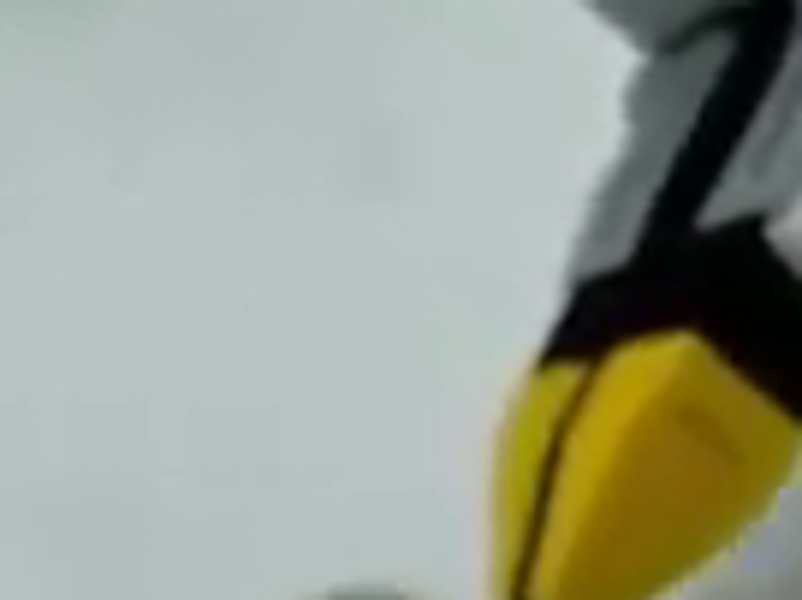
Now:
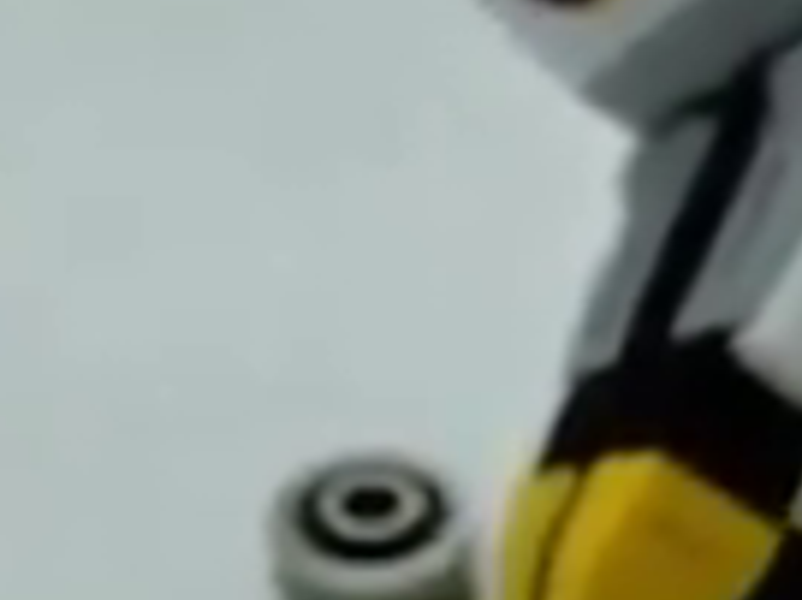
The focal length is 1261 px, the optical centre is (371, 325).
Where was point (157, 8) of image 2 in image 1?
[118, 82]
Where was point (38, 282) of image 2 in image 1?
[8, 391]
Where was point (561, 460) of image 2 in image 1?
moved
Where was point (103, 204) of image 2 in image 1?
[72, 302]
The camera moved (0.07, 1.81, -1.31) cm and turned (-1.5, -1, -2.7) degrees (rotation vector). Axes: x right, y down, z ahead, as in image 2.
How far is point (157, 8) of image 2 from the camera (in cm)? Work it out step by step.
Same point in image 1: (118, 82)
Lens distortion: too large to triangulate
Depth by eye ≈ 57.9 cm
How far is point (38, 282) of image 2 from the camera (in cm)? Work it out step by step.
Same point in image 1: (8, 391)
Lens distortion: too large to triangulate
Depth by eye ≈ 37.2 cm
